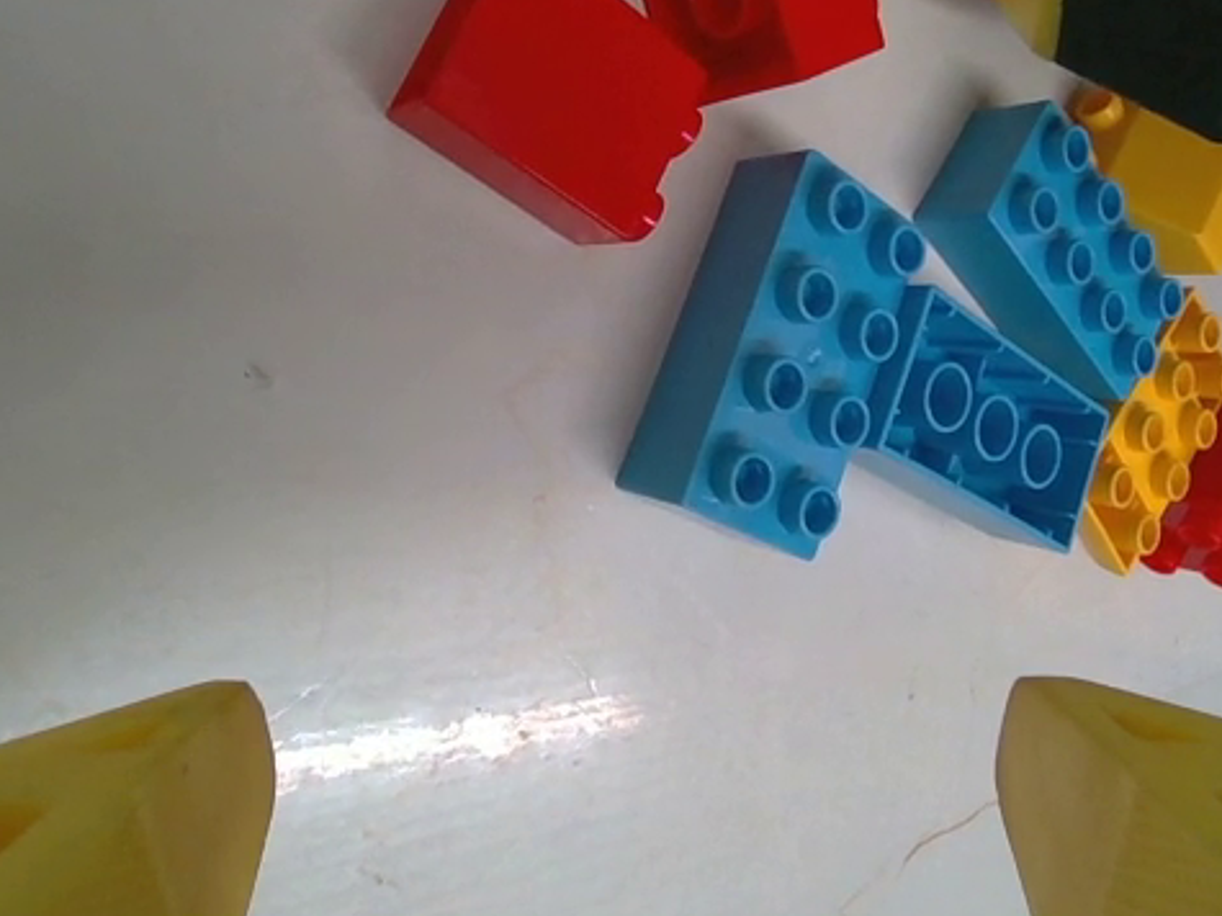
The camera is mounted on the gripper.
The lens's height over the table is 0.14m.
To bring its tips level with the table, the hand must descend 0.07m.
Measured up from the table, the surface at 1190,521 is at 0.02m.
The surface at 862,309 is 0.02m above the table.
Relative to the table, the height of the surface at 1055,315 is 0.02m.
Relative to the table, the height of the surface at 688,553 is 0.00m.
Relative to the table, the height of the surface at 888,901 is 0.00m.
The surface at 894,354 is 0.02m above the table.
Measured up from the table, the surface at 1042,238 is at 0.02m.
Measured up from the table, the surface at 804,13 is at 0.03m.
